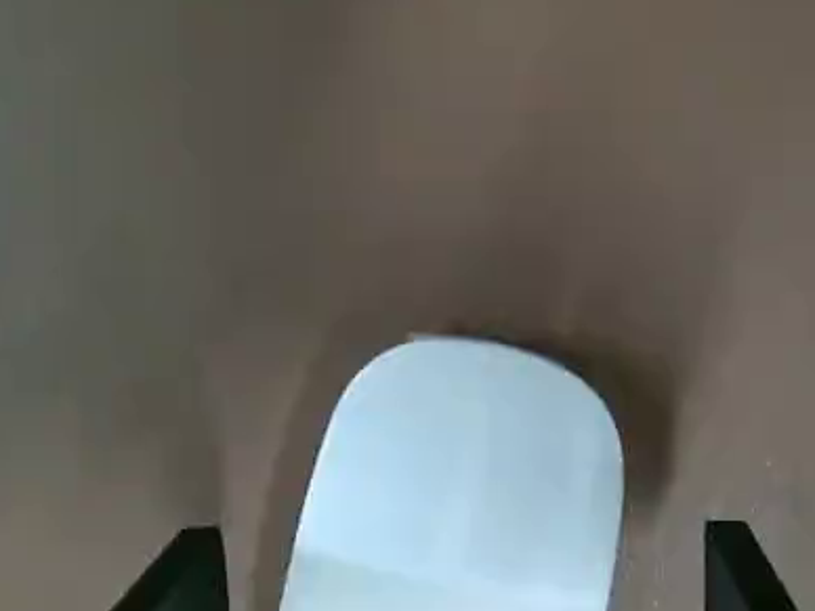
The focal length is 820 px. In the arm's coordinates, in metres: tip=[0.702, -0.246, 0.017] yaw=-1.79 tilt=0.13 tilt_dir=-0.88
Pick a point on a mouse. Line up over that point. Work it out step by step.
Mouse: pixel (452, 561)
Spot straight below the gripper: (472, 531)
Offset right in the picture ≈ -0.003 m
Offset up in the picture ≈ -0.003 m
Picture right, in the arm's axes = (cos(yaw), sin(yaw)) = (cos(-1.79), sin(-1.79)) = (-0.217, -0.976)
Picture up, in the arm's axes = (-sin(yaw), cos(yaw)) = (0.976, -0.217)
Move = offset right × picture right + offset up × picture up = -0.003 × (-0.217, -0.976) + (-0.003) × (0.976, -0.217) = (-0.002, 0.004) m
Goal = tip + move = (0.702, -0.246) + (-0.002, 0.004) = (0.700, -0.242) m
Distance to move = √((-0.002)² + 0.004²) = 0.004 m
Lined up to begin with (within 0.02 m)? 0.004 < 0.02, so yes
